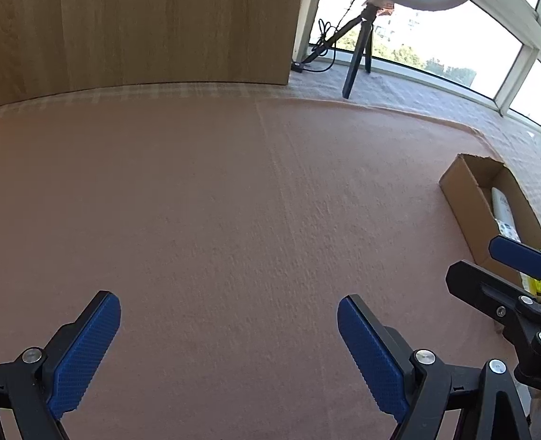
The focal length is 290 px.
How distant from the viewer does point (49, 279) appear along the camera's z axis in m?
0.210

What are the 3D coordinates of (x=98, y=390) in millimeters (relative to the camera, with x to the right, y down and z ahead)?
(-131, 139, 172)

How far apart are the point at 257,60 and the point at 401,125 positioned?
0.940 feet

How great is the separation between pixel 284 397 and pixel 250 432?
0.040 m

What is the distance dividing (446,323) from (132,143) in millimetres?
437

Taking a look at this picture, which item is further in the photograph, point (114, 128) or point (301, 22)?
point (301, 22)

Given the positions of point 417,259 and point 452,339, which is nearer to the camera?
point 452,339

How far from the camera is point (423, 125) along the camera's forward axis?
0.517 m

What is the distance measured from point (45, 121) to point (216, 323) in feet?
1.261

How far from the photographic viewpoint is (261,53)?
42.6 cm

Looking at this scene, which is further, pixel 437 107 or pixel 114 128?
pixel 437 107

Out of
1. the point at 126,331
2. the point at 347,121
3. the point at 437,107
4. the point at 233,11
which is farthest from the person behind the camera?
the point at 437,107

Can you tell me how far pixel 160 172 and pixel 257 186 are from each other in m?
0.112

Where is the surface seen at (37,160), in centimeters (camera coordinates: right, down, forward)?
(-29.7, -7.7, 27.9)

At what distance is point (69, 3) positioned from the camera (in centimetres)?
26.5

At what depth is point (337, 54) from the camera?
598mm

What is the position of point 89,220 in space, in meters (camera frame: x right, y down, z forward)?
(-0.184, 0.001, 0.255)

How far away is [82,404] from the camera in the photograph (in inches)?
6.33

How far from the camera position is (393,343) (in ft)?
0.267

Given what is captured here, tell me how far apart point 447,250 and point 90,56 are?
1.965 feet

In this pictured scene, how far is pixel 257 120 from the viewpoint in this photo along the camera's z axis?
399 mm

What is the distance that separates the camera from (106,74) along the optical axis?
1.223ft

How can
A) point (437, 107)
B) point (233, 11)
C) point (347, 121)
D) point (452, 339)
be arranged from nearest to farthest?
point (452, 339) < point (233, 11) < point (347, 121) < point (437, 107)
